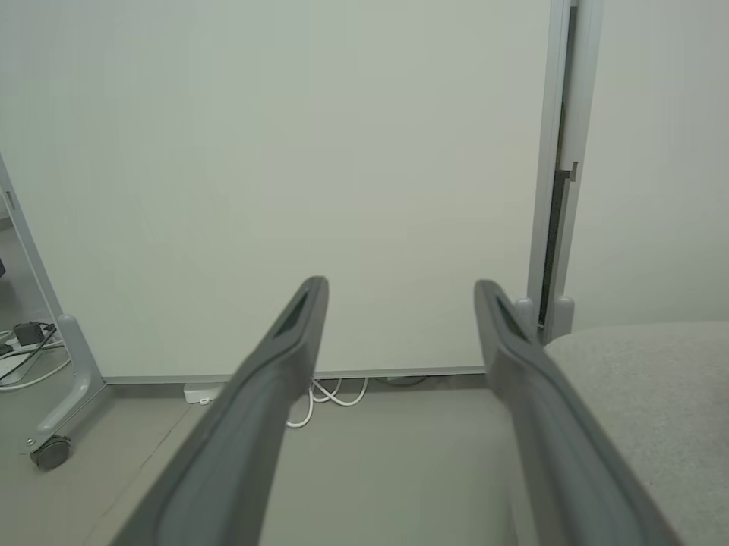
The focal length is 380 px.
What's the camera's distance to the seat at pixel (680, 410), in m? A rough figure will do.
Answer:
0.27 meters
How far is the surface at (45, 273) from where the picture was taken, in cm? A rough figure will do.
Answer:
80 centimeters
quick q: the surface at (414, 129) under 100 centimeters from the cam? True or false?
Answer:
True
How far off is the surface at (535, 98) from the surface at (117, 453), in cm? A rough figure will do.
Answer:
103 centimeters
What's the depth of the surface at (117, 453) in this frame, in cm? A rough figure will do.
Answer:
78 centimeters
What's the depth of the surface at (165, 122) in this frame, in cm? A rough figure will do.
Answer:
65 centimeters
